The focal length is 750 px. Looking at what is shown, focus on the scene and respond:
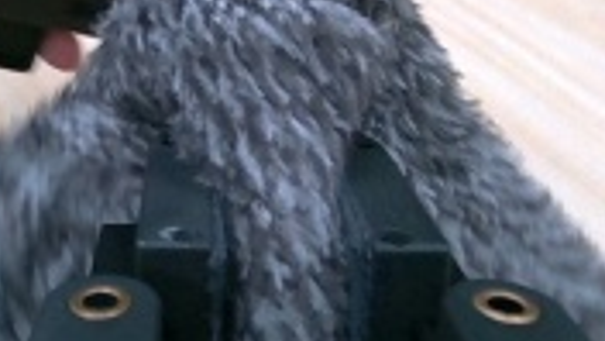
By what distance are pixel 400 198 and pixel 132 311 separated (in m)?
0.032

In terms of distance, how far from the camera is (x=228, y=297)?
0.081 m

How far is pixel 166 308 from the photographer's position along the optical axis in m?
0.073

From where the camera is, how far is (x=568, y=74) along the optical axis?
36.2 cm

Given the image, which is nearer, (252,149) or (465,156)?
(252,149)

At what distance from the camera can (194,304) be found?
2.88 inches

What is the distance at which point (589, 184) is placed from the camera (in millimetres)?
314

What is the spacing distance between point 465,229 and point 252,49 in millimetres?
38

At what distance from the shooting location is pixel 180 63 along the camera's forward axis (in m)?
0.085

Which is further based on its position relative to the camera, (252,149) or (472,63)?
(472,63)

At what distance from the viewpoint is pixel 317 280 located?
81 mm

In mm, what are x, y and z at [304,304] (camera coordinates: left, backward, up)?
(0, -80, -14)

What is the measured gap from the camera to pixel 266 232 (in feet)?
0.264

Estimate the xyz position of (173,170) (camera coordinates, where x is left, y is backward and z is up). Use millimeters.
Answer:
(15, -84, 0)

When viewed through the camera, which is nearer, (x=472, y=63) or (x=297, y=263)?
(x=297, y=263)

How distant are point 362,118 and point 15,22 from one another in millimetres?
114
